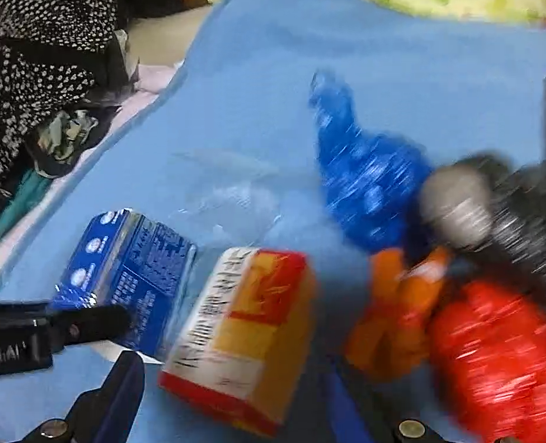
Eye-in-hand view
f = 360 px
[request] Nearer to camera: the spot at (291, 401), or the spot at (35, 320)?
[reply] spot at (35, 320)
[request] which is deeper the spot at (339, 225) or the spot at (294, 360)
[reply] spot at (339, 225)
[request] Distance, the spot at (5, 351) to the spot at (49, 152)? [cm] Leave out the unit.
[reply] 46.2
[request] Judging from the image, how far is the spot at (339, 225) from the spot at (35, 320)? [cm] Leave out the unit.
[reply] 15.9
